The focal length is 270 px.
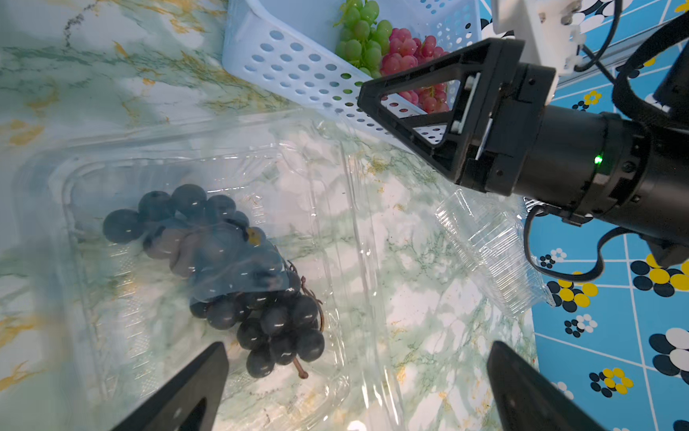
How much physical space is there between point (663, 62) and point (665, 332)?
0.525 metres

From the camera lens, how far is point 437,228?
0.405m

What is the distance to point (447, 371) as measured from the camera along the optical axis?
37.8cm

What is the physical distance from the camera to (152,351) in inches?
6.83

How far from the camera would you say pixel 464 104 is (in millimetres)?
133

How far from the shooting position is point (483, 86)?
4.80 inches

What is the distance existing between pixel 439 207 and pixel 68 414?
411 mm

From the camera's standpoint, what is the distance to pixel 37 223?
14.7 centimetres

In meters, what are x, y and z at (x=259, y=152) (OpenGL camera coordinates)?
(-0.073, 0.052, -0.231)

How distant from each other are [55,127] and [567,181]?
11.42 inches

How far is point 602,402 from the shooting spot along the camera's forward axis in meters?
0.583

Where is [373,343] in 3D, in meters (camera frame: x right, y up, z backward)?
(0.033, -0.130, -0.295)

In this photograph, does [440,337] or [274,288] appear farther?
[440,337]

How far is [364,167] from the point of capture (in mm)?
313

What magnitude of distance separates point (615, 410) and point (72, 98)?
95.9 centimetres

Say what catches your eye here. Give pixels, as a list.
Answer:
- open clear clamshell (330,211)

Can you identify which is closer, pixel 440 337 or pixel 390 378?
pixel 390 378

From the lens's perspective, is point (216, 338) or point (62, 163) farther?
point (216, 338)
